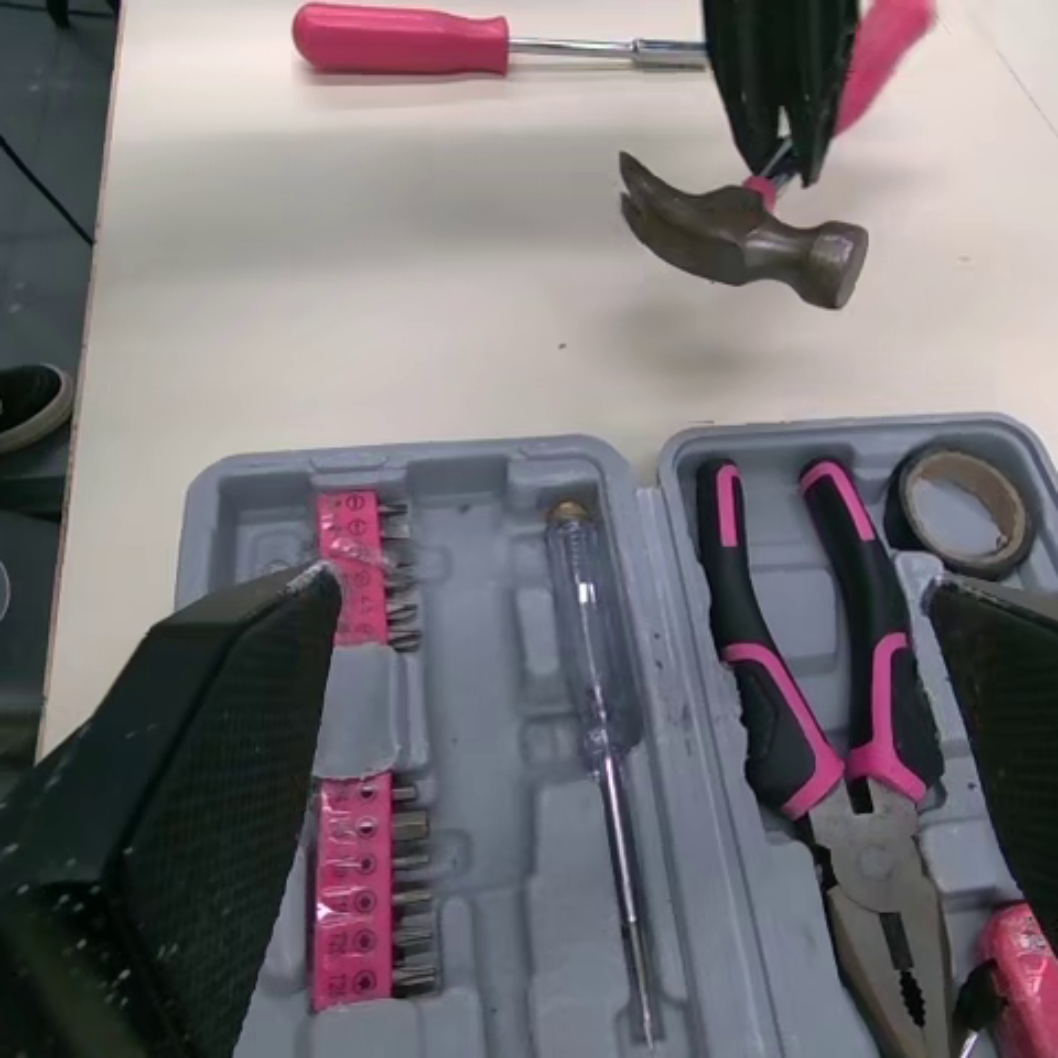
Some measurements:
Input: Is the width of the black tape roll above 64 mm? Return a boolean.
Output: False
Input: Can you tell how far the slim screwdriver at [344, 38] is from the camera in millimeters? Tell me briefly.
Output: Somewhere near 336 mm.
